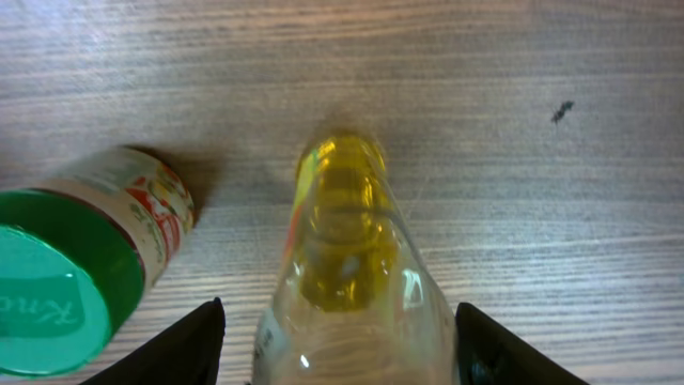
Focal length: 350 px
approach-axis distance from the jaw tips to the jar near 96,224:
3 cm
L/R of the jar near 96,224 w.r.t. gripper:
left
